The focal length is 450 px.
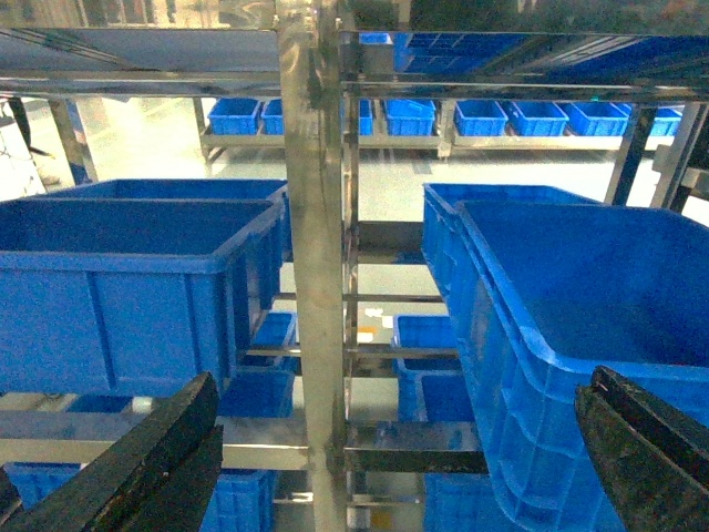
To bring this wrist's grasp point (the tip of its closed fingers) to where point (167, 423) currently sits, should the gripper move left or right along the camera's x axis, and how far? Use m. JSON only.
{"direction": "left", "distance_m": 0.043}

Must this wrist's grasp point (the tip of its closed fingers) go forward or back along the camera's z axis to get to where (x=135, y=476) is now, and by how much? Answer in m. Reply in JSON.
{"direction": "back", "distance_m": 0.032}

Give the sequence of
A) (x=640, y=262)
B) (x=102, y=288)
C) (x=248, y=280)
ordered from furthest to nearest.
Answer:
(x=640, y=262)
(x=248, y=280)
(x=102, y=288)

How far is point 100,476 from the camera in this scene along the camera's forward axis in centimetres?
6.7

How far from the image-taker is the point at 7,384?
1.682ft

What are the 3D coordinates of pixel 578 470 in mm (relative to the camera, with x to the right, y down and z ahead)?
(159, 144, 329)

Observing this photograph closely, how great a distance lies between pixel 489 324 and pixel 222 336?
11.26 inches

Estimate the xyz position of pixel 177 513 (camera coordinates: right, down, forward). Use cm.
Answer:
(-3.5, 4.5, 8.3)

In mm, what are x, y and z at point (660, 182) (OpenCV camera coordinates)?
(673, -213, 1010)

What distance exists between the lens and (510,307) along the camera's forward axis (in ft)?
1.195

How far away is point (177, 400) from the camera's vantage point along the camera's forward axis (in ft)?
0.282

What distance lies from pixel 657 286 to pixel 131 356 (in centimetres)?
73.2

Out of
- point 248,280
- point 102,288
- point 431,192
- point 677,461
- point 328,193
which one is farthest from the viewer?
point 431,192

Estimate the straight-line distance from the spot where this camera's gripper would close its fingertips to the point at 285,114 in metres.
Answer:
0.237

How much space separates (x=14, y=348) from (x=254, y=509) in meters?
0.439

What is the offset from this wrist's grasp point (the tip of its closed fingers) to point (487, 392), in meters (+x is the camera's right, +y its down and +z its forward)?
(0.112, 0.092, 0.336)

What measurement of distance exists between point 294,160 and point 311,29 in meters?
0.081

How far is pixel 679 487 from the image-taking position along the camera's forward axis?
0.246ft

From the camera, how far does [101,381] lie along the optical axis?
503mm

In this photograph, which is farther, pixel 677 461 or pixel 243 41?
pixel 243 41

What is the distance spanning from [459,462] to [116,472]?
0.445 m

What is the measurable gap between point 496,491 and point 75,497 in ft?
1.251

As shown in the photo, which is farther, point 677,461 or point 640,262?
point 640,262

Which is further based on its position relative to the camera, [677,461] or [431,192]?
[431,192]

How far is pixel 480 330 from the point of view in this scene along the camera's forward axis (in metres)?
0.480

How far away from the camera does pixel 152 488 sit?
0.073 metres

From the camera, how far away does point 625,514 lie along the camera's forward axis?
0.089m
